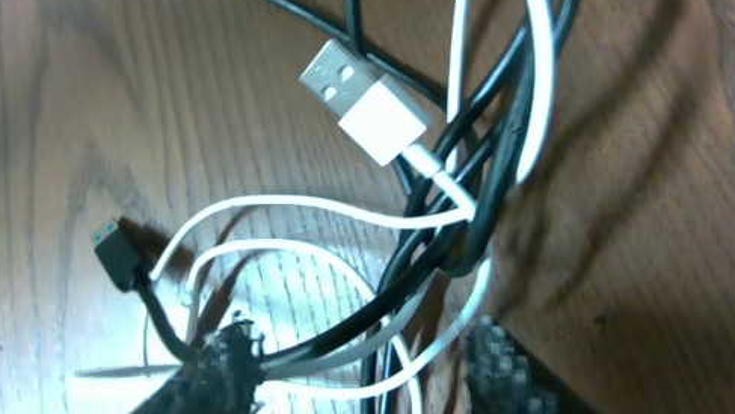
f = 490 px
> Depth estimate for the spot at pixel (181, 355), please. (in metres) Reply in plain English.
The distance from the camera to the spot at pixel (181, 355) is 0.169 m.
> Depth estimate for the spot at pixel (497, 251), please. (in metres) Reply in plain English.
The distance from the camera to the spot at pixel (497, 251) is 0.155 m.
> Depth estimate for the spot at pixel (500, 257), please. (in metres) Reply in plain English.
The distance from the camera to the spot at pixel (500, 257) is 0.154 m.
